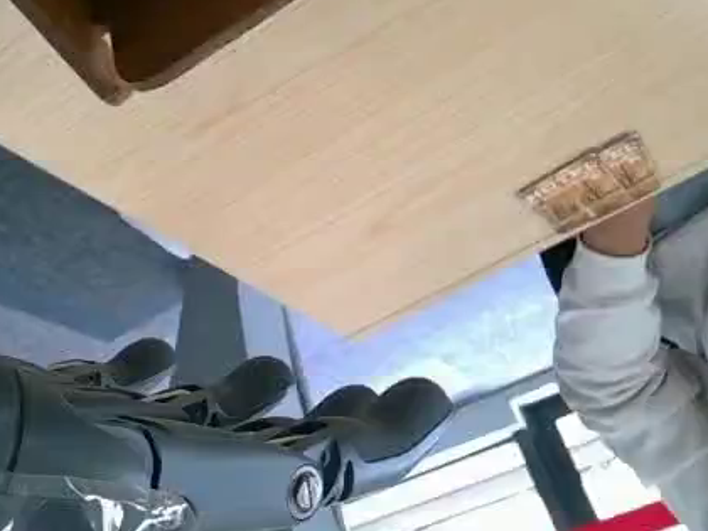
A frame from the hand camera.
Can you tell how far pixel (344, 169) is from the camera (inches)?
16.3 inches
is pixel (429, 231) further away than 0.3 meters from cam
Yes
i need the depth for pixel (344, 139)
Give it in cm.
38.9 centimeters
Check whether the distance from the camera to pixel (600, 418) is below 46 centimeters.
No
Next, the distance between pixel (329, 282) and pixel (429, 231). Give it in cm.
8.0 centimeters
